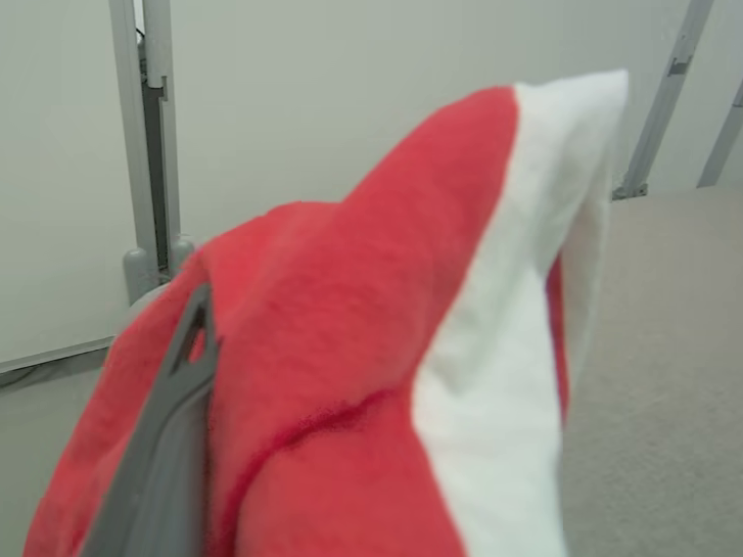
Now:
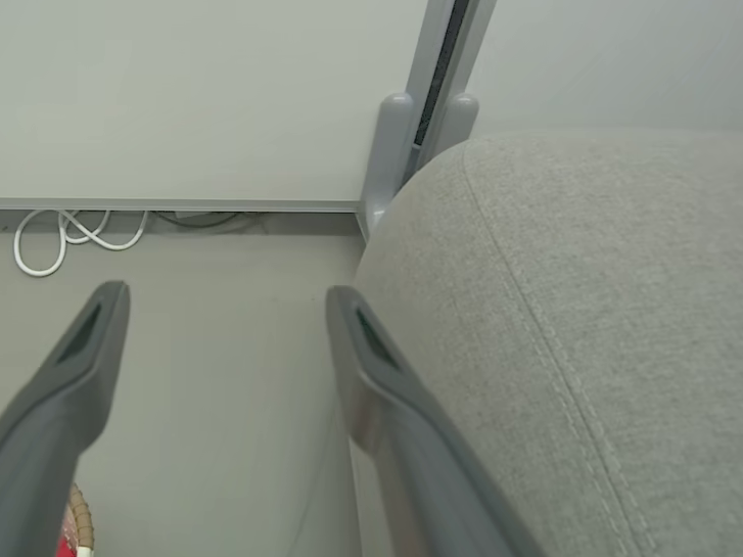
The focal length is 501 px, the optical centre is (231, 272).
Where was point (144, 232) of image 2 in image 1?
out of view
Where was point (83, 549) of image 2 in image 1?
out of view
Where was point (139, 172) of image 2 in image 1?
out of view
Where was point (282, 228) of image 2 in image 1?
[79, 367]
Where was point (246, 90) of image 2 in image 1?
[10, 271]
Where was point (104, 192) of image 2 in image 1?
out of view
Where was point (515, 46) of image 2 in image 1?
[203, 202]
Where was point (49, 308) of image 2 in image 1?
out of view
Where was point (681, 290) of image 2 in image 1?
hidden
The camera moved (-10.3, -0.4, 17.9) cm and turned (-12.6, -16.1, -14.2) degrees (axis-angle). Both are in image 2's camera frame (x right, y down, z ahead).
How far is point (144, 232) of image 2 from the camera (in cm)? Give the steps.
Match in image 1: out of view, so can't triangulate
Depth by eye ~ 78.5 cm
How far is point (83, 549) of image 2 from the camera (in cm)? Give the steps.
Match in image 1: out of view, so can't triangulate
Depth by eye ~ 31.2 cm
